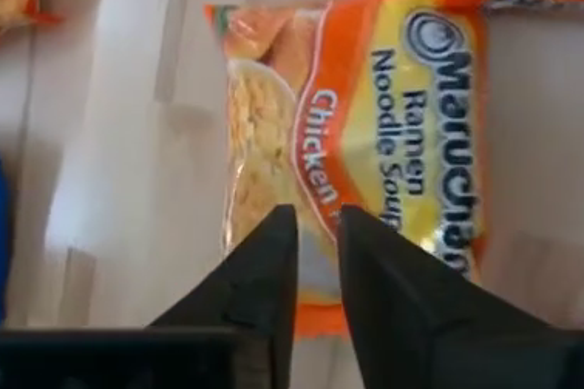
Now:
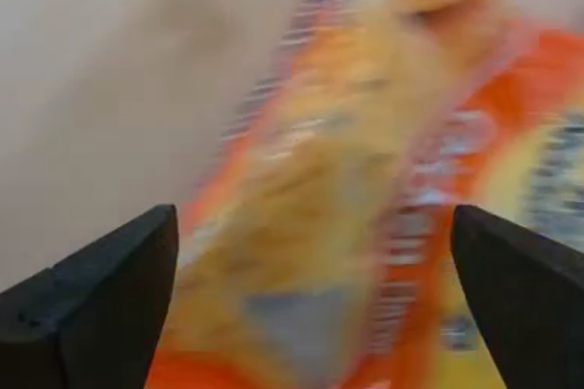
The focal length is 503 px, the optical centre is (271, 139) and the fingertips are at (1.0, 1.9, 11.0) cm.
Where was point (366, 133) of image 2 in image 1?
[265, 143]
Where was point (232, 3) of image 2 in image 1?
[195, 102]
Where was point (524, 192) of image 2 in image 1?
[373, 119]
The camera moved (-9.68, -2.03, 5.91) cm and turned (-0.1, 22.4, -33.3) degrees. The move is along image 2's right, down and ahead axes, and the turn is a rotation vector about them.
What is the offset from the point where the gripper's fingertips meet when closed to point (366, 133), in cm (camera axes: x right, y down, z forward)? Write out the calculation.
In image 1: (265, 143)
Lens distortion: small
Without the rotation = (265, 143) rotated by (0.1, -22.4, 33.3) degrees = (68, 79)
Parallax in x = 68 - 366 = -298 px
Pixels from centre = 68 - 271 = -203 px
Depth = (focal length * move right - pixels from centre * move ahead) / parallax = (503 * (-9.68) - (-203) * 5.91) / (-298) = (-4869.04 - (-1199.73)) / (-298) = -3669.31 / (-298) = 12.3 cm
Right of the camera = (x - centre x) * depth / focal length = (366 - 271) * 12.3 / 503 = 2.3 cm
Down from the camera = (y - centre y) * depth / focal length = (133 - 139) * 12.3 / 503 = -0.1 cm
From the fingertips = (right, down, depth) - fingertips = (2.3, -0.1, 12.3) - (1.0, 1.9, 11.0) = (1.3, -2.0, 1.3) cm
Between the fingers? no
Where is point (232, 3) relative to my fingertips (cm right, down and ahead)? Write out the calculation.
In image 1: (195, 102)
Lens distortion: small
Without the rotation = (195, 102) rotated by (0.1, -22.4, 33.3) degrees = (22, -6)
Parallax in x = 22 - 232 = -210 px
Pixels from centre = 22 - 271 = -249 px
Depth = (focal length * move right - pixels from centre * move ahead) / parallax = (503 * (-9.68) - (-249) * 5.91) / (-210) = (-4869.04 - (-1471.59)) / (-210) = -3397.45 / (-210) = 16.2 cm
Right of the camera = (x - centre x) * depth / focal length = (232 - 271) * 16.2 / 503 = -1.3 cm
Down from the camera = (y - centre y) * depth / focal length = (3 - 139) * 16.2 / 503 = -4.4 cm
From the fingertips = (right, down, depth) - fingertips = (-1.3, -4.4, 16.2) - (1.0, 1.9, 11.0) = (-2.3, -6.3, 5.2) cm
Between the fingers? no
